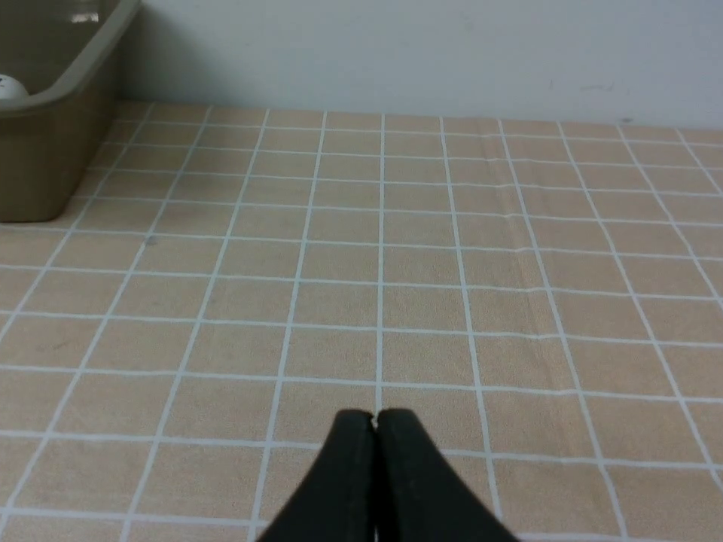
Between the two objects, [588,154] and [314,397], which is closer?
[314,397]

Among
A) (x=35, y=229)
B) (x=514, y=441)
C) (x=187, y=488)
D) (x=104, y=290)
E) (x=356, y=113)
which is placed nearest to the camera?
(x=187, y=488)

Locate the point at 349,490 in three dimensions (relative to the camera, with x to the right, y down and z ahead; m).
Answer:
(-0.001, 0.028, 0.087)

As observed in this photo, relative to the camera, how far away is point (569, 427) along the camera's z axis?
1.014 ft

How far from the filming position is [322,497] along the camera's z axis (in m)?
0.086

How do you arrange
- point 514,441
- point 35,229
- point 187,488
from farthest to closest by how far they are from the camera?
point 35,229
point 514,441
point 187,488

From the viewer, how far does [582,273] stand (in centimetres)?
40.3

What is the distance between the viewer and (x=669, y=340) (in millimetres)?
359

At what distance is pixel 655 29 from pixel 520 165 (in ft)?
0.495

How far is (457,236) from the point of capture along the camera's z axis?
0.430 m

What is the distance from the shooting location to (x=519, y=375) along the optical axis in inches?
13.14

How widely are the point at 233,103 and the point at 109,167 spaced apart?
136 mm

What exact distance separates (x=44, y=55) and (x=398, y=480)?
0.542m

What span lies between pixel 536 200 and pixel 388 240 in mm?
115

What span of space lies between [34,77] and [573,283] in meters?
0.434

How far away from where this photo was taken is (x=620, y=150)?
536mm

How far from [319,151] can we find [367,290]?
17.0cm

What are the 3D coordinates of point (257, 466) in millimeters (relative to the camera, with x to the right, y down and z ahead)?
(-43, 82, 285)

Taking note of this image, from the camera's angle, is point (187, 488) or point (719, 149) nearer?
point (187, 488)

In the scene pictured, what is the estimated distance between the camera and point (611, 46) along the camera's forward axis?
0.537 meters

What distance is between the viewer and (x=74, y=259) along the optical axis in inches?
15.57

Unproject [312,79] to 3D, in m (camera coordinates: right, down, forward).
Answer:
(-0.040, -0.157, 0.562)

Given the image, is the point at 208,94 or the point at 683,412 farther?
the point at 208,94
